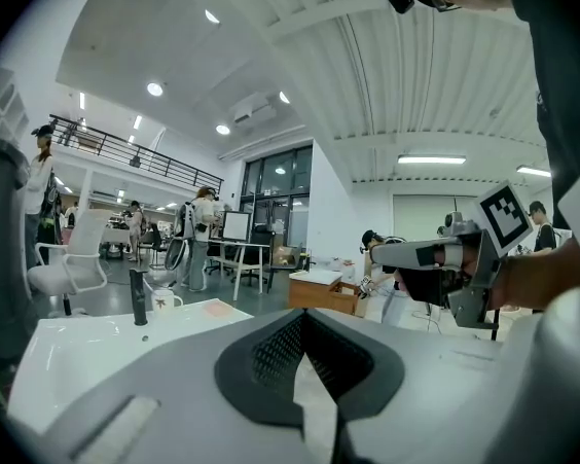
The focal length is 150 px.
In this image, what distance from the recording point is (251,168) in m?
6.563

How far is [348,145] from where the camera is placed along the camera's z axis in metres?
2.227

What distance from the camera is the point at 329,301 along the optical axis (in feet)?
4.084

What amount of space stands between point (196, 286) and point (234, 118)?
504.2 centimetres

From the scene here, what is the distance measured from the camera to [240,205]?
650.3 centimetres

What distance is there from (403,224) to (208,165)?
744.7cm

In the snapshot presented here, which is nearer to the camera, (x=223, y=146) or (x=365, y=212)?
(x=365, y=212)

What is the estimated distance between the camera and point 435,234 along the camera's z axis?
2.827m

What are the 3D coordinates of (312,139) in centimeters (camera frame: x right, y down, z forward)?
(69.7, -309.5, 473.0)

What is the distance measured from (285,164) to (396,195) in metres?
4.048

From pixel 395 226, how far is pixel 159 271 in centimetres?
532.8

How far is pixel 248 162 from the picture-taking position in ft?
21.653

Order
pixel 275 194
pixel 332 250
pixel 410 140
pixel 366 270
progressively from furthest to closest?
1. pixel 275 194
2. pixel 332 250
3. pixel 366 270
4. pixel 410 140

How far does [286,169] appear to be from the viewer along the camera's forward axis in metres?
5.666

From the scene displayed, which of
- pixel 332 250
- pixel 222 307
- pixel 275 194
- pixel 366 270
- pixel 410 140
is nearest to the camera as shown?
pixel 222 307

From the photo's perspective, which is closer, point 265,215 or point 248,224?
point 248,224

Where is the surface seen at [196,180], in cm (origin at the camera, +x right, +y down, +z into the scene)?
(-377.5, -208.2, 571.7)

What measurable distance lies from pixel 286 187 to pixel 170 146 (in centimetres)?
469.7

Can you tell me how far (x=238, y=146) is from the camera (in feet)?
19.953

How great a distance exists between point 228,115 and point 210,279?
5.631 m

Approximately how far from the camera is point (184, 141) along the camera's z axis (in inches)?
199.84

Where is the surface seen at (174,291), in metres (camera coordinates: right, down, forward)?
(-1.562, 0.783, 1.766)

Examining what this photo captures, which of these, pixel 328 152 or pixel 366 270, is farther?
pixel 366 270
